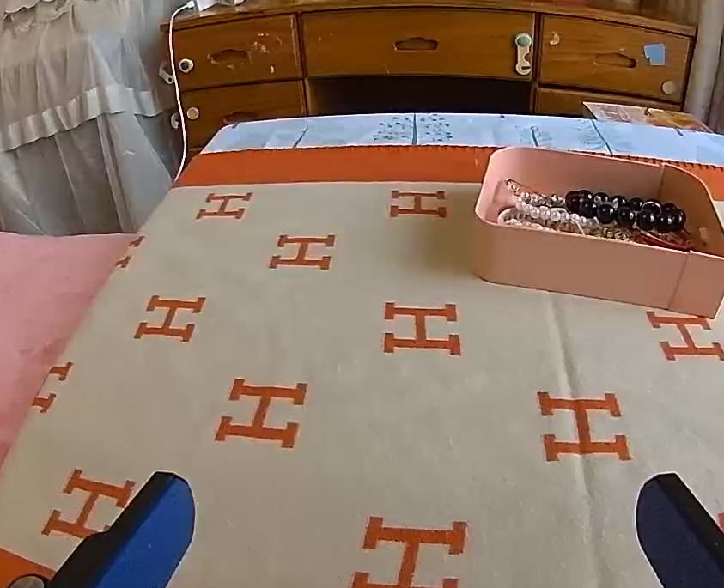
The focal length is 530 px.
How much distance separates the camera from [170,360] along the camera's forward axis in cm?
32.5

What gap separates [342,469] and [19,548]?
194mm

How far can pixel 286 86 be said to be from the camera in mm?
1137

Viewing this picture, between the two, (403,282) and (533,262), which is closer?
(533,262)

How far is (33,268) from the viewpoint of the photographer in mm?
680

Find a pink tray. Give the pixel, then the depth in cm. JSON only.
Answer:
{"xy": [593, 263], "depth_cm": 31.6}

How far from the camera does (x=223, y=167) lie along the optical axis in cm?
53.3

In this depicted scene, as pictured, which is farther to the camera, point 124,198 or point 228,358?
point 124,198

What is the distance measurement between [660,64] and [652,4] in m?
0.265

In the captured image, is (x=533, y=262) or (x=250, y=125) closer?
(x=533, y=262)

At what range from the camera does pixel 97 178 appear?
125.5 cm

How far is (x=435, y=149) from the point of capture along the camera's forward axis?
0.520 meters

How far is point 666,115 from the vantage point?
857 mm

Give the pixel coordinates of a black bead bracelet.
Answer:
(623,211)

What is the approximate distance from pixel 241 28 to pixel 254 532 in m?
1.109

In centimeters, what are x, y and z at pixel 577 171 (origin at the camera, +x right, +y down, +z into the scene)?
(17.7, -10.5, 40.5)

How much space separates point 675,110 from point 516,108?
1.196ft

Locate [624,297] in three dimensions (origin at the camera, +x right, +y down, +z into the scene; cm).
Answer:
(17.5, 0.0, 32.2)

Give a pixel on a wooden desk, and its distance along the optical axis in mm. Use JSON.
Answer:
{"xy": [430, 44], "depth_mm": 1018}

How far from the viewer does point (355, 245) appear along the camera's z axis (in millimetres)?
401
